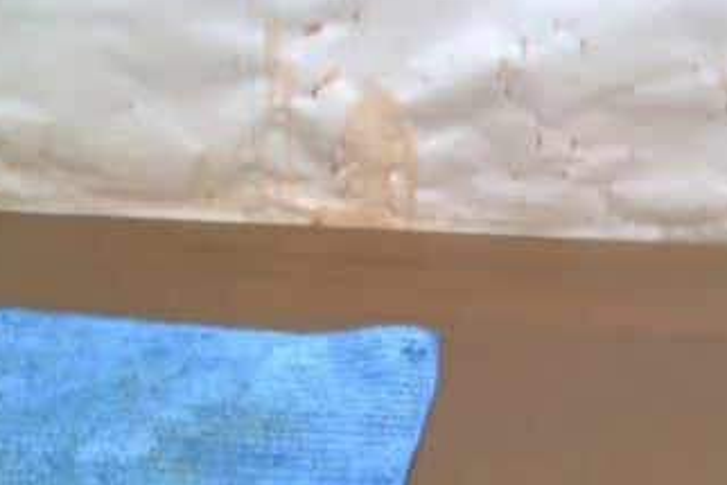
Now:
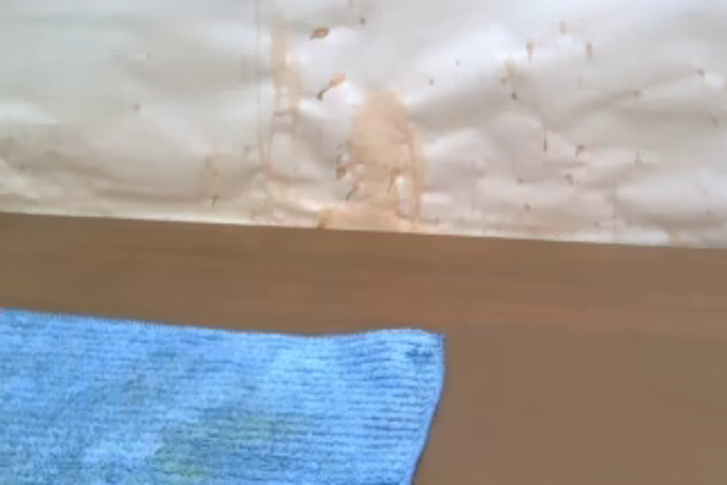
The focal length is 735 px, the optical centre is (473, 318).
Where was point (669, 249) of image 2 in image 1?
[663, 245]
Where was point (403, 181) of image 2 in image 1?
[396, 178]
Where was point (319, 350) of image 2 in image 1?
[313, 348]
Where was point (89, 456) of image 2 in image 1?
[82, 455]
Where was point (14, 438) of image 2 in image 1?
[7, 437]
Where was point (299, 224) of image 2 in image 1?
[293, 221]
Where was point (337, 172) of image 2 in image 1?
[331, 169]
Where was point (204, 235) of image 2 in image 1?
[198, 233]
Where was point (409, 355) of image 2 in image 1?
[404, 352]
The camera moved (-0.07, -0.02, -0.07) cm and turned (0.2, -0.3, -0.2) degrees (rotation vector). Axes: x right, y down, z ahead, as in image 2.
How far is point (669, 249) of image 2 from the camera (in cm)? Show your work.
In image 1: (663, 245)
Lens distortion: small
With the camera's turn undone = (663, 245) rotated by (-0.2, 0.3, 0.2) degrees = (667, 248)
Parallax in x = 667 − 669 = -2 px, too small to triangulate
Depth ≈ 60.8 cm
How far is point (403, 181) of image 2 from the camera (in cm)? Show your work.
In image 1: (396, 178)
Lens distortion: small
With the camera's turn undone = (396, 178) rotated by (-0.2, 0.3, 0.2) degrees = (400, 180)
Parallax in x = 400 − 403 = -3 px, too small to triangulate
Depth ≈ 60.4 cm
